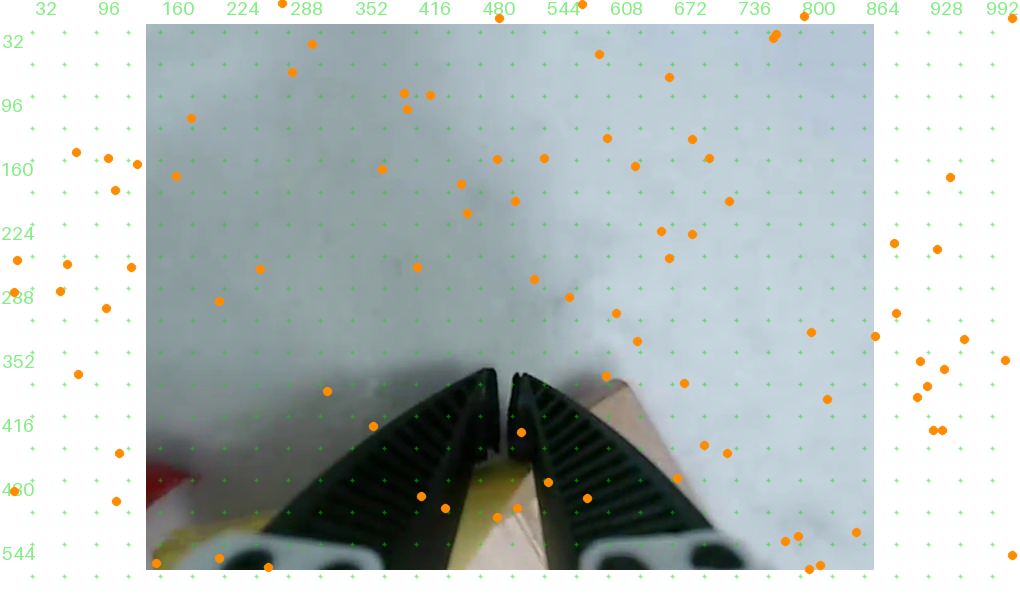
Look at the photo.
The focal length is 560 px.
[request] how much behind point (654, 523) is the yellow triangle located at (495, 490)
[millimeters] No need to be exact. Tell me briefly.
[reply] Approximately 36 millimetres.
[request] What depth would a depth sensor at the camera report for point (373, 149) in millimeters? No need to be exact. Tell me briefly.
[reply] 116 millimetres or so.
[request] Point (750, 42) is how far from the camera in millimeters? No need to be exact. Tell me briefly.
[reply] About 130 millimetres from the camera.
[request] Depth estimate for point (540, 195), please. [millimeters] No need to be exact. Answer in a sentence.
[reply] It's about 123 millimetres away.
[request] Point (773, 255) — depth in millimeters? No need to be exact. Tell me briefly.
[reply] Estimated at 132 millimetres.
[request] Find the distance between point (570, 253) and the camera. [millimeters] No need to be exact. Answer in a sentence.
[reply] The depth is 124 millimetres.
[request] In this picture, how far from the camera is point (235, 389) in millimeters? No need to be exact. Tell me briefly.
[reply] Estimated at 114 millimetres.
